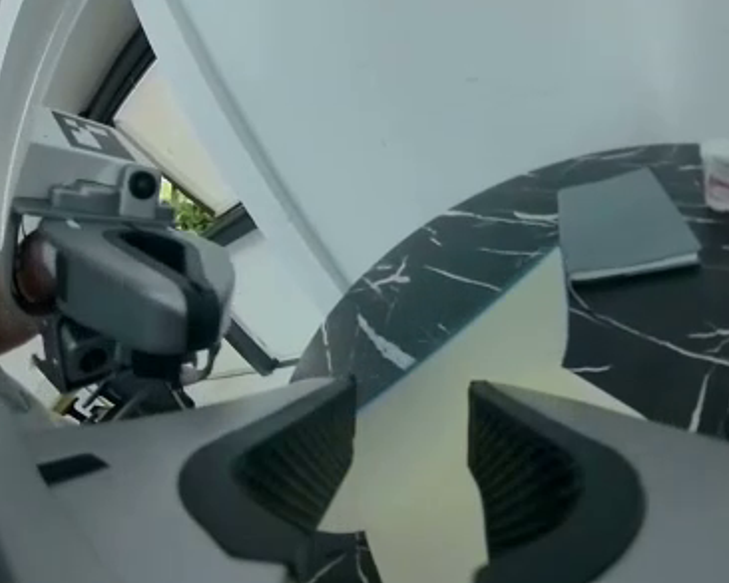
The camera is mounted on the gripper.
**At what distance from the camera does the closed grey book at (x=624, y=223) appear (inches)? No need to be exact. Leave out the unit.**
11

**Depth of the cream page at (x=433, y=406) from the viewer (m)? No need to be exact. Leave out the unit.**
0.29

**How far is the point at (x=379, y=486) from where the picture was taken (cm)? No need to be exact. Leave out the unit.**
26

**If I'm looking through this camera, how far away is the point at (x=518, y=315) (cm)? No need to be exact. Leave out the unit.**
30

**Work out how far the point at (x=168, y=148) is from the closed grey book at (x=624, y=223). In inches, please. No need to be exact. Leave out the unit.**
70

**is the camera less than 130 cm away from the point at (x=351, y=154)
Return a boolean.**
true

